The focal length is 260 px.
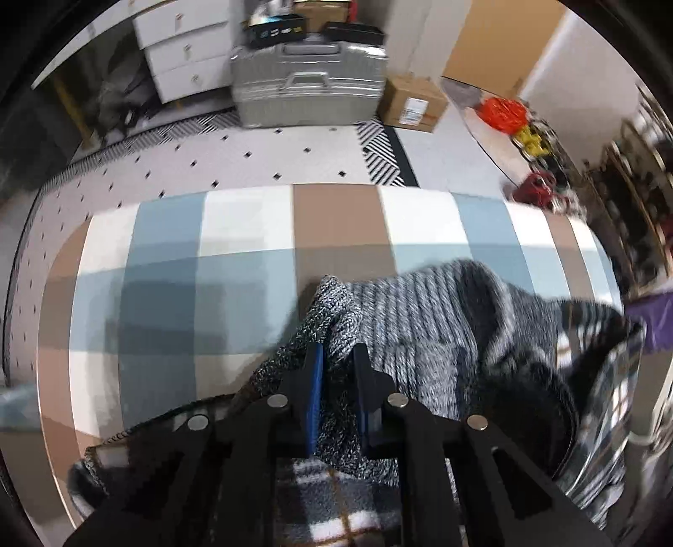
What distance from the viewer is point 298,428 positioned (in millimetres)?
68

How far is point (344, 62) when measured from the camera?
1.754ft

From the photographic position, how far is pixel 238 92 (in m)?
0.574

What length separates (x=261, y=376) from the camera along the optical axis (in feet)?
0.393

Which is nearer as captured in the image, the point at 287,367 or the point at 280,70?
the point at 287,367

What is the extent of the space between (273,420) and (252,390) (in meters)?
0.055

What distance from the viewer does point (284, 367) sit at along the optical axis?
4.85 inches

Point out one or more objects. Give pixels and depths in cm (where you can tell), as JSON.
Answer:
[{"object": "patterned rug", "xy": [253, 160]}, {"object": "cardboard box", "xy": [414, 105]}, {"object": "silver suitcase", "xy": [307, 84], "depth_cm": 60.1}]

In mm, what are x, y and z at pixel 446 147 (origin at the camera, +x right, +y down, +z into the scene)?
(389, -493, 779)

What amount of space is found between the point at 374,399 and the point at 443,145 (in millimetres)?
957

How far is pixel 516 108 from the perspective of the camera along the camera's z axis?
2.790 feet

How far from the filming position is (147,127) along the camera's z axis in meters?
0.624

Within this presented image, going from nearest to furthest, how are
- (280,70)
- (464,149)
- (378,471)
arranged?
(378,471), (280,70), (464,149)

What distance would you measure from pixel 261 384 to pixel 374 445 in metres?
0.072

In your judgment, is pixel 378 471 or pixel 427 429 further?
pixel 378 471

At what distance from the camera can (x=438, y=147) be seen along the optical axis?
767 millimetres

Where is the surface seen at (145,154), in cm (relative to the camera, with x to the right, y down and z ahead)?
(-61.4, -42.2, 59.0)

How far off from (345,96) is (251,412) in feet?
2.857
